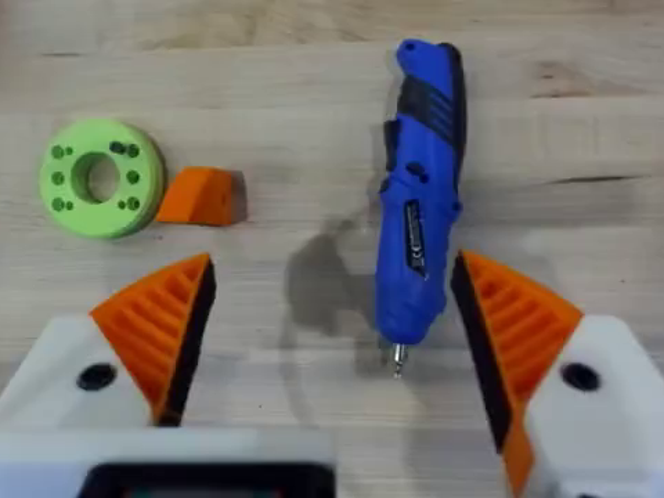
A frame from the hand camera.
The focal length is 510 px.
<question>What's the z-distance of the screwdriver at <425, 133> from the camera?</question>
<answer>13.0 in</answer>
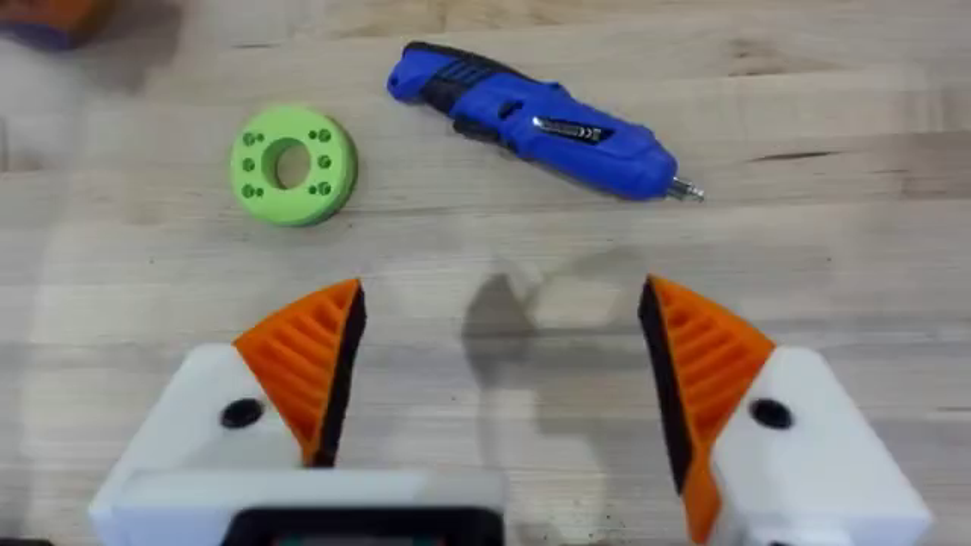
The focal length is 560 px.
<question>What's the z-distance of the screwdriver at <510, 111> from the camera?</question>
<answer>14.4 in</answer>
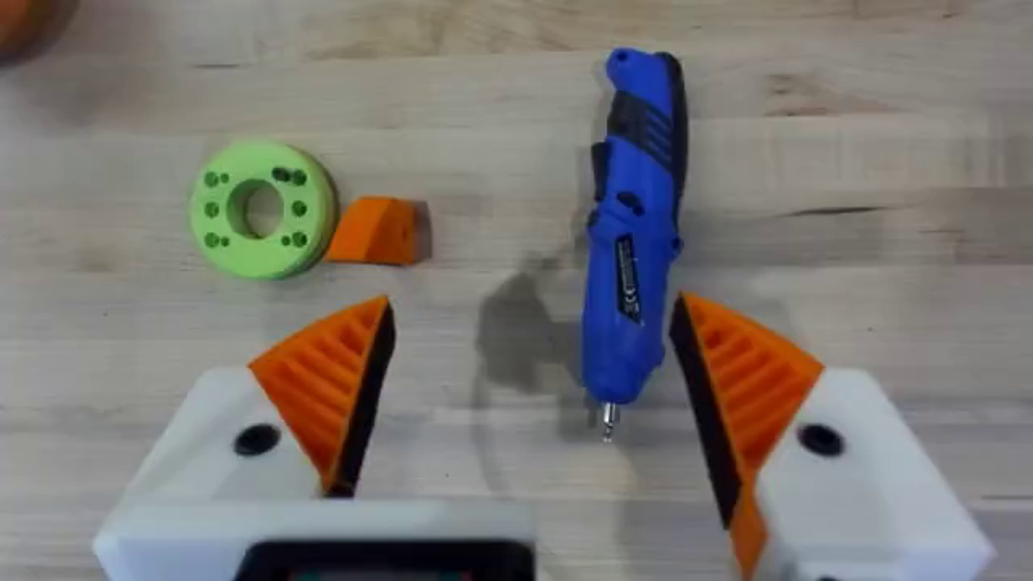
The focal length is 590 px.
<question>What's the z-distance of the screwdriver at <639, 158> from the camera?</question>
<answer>13.0 in</answer>
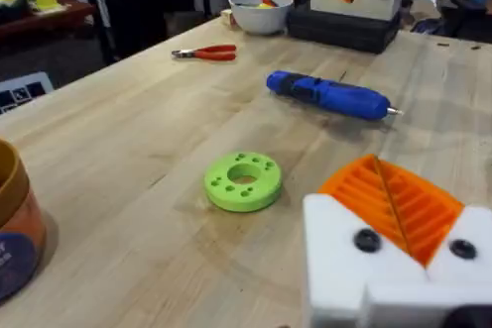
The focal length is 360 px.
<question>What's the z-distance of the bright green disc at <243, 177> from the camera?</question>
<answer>17.0 in</answer>
